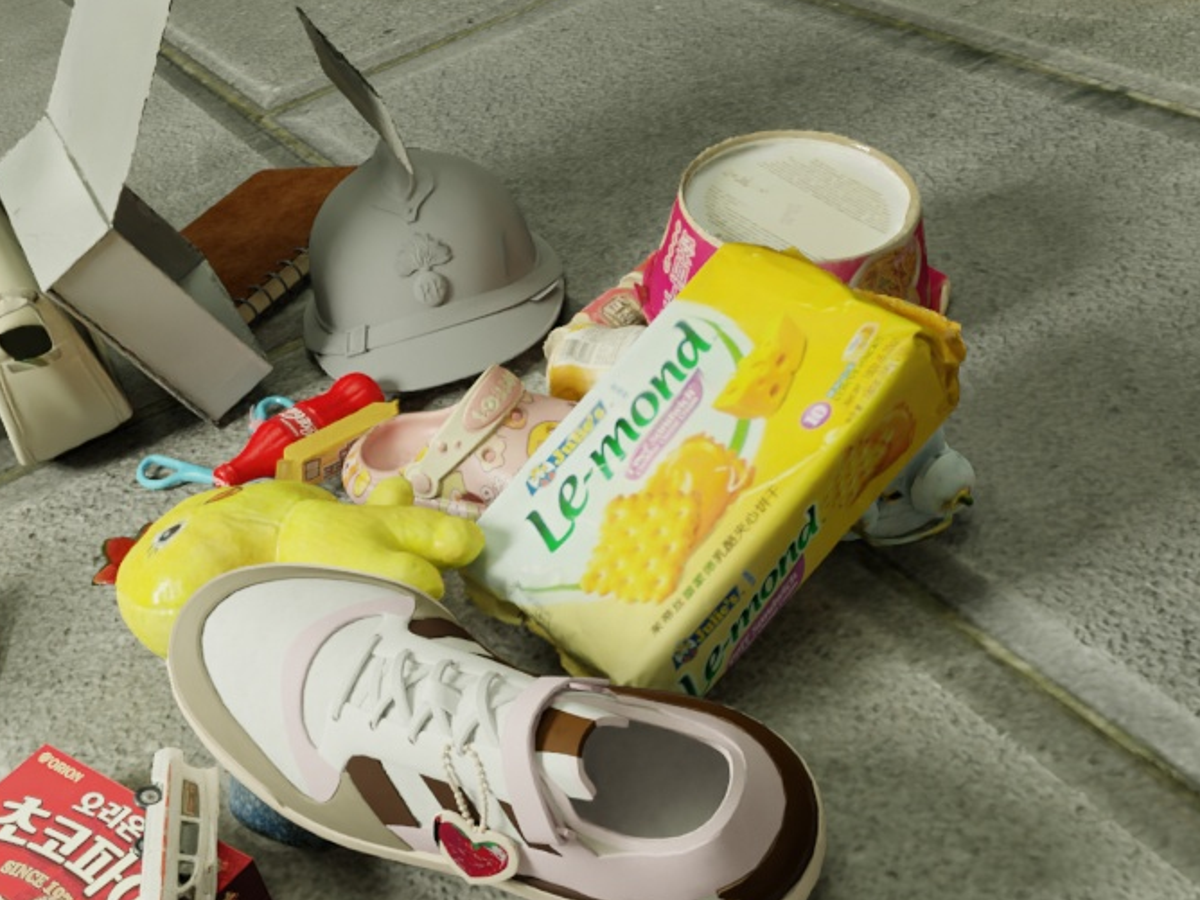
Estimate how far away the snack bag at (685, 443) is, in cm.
78.2
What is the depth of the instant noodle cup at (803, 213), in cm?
96.5
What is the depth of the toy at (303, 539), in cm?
82.2
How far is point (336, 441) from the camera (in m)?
0.97
